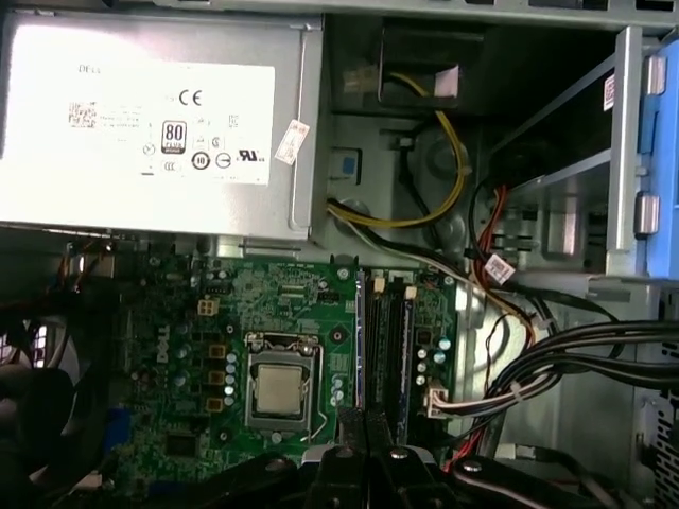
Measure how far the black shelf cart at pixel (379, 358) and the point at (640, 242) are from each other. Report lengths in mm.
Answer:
Not visible
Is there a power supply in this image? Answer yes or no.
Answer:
Yes
